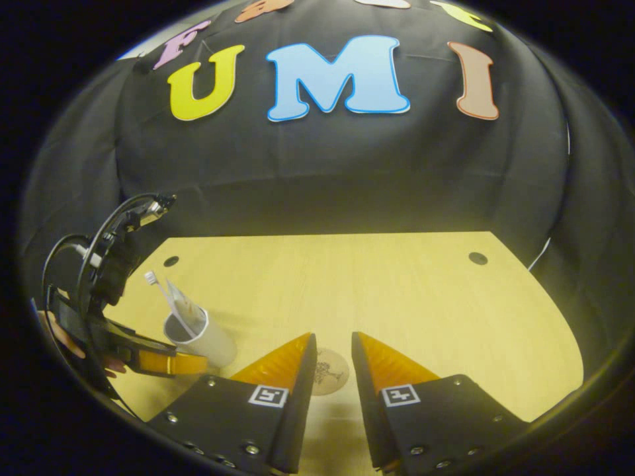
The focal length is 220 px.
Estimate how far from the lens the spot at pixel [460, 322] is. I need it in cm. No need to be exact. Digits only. 27
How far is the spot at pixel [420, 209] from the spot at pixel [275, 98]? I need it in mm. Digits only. 524
